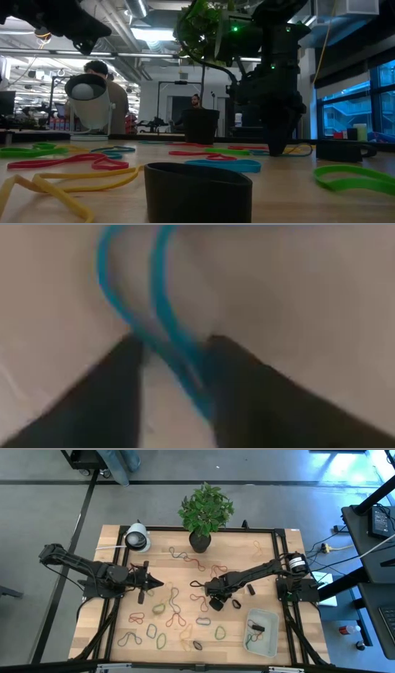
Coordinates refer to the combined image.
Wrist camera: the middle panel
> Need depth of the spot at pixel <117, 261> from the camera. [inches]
approx. 3.5 in
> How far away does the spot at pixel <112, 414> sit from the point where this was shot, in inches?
approx. 2.6 in
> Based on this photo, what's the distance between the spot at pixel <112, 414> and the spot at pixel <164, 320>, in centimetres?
approx. 3.4 cm
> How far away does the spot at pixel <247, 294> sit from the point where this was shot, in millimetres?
approx. 95 mm
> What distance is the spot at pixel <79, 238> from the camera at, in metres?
approx. 0.086 m
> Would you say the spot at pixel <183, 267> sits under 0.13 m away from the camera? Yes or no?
yes
